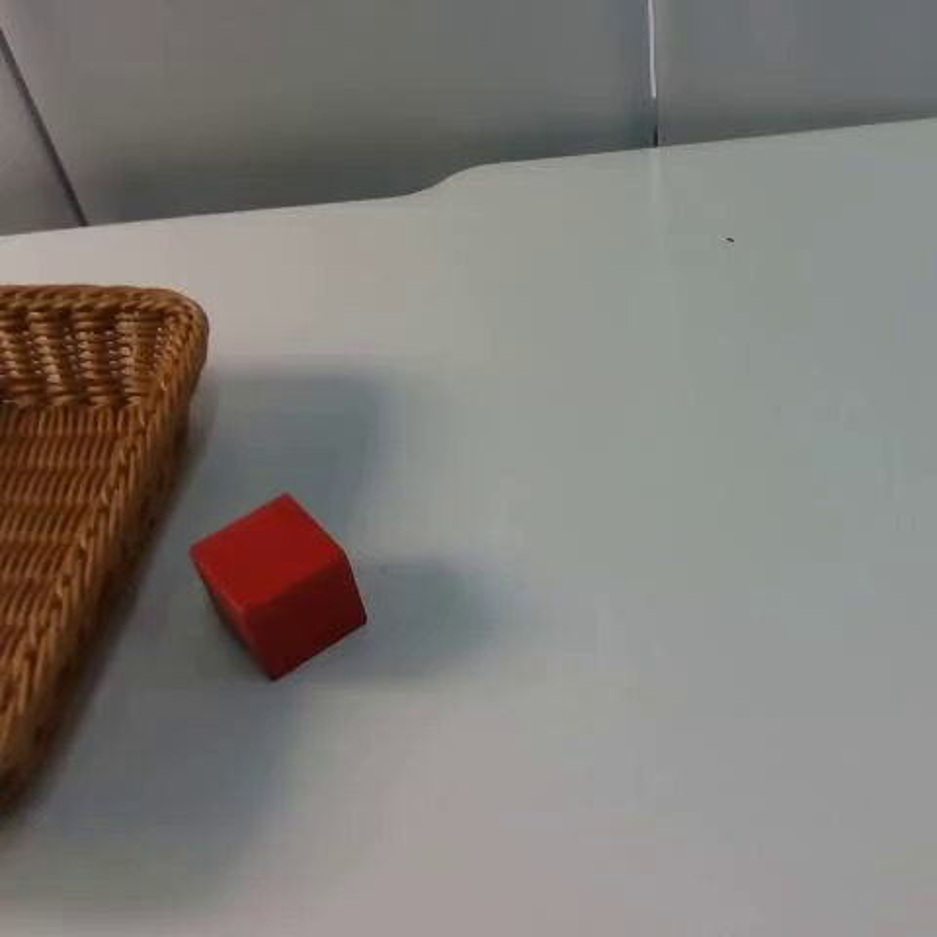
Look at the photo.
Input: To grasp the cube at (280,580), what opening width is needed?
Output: ~5.4 cm
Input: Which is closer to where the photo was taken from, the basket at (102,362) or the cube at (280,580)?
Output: the cube
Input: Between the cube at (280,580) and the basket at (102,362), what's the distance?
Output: ~21.7 cm
